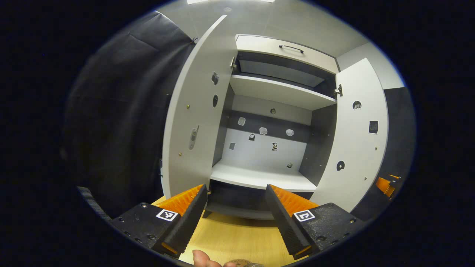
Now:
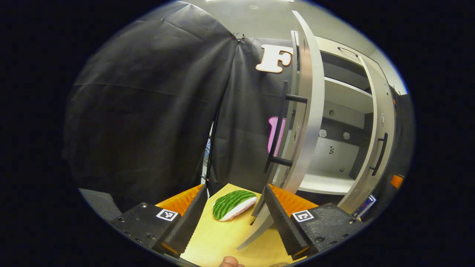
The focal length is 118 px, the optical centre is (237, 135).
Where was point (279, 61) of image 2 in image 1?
hidden
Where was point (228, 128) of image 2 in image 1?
hidden
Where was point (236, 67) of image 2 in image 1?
hidden
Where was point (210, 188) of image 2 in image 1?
hidden
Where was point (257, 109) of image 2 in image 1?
hidden
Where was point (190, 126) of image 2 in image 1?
[143, 128]
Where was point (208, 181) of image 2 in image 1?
hidden
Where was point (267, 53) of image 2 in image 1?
hidden
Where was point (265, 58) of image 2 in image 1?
hidden
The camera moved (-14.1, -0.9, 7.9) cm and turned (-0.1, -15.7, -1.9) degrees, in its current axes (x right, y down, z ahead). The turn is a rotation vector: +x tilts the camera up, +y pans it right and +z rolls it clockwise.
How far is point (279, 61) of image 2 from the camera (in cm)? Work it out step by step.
In image 1: hidden, so can't triangulate
Depth by eye ≈ 63.2 cm
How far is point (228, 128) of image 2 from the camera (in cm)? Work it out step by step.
In image 1: hidden, so can't triangulate
Depth by eye ≈ 77.9 cm
